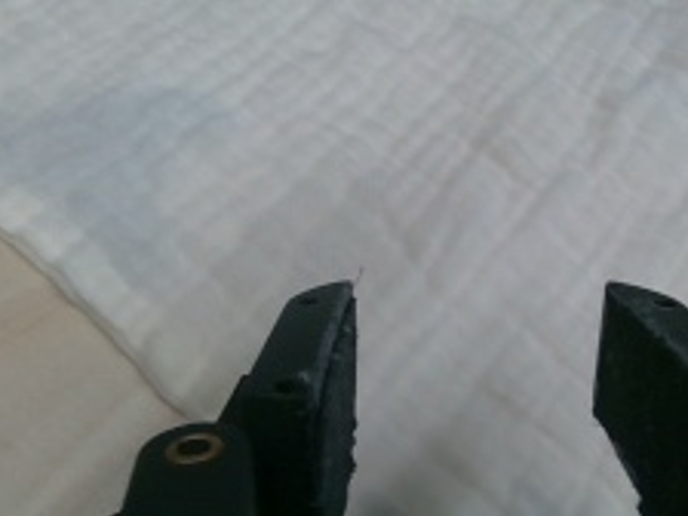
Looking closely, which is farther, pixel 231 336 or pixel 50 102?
pixel 50 102

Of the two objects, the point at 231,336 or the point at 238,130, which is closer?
the point at 231,336

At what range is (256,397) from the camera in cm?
7.3

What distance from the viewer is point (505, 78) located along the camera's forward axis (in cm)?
20.9

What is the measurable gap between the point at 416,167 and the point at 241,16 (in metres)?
0.078

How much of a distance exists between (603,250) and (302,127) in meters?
0.091

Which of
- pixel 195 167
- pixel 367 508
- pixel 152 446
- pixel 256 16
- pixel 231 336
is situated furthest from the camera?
pixel 256 16

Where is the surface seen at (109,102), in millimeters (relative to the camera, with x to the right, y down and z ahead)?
(-64, -43, 196)

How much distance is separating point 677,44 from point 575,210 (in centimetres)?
8.9

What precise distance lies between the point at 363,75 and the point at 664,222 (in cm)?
9.9

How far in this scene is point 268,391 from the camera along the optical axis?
0.073 m

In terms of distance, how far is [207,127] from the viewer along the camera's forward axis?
19.3cm

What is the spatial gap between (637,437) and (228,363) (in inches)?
3.80

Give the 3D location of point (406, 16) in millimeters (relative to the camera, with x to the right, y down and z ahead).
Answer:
(21, -79, 222)

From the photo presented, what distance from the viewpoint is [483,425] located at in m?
0.148

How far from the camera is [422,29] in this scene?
0.720 ft

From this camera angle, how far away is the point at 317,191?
0.597 feet

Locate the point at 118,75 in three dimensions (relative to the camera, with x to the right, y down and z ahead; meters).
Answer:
(-0.064, -0.052, 0.202)

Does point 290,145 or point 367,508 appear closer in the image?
point 367,508

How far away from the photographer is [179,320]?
16.0 cm

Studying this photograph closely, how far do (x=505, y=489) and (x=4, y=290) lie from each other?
123 millimetres

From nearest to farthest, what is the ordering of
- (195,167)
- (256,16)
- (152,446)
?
(152,446)
(195,167)
(256,16)

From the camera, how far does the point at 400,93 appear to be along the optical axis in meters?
0.203
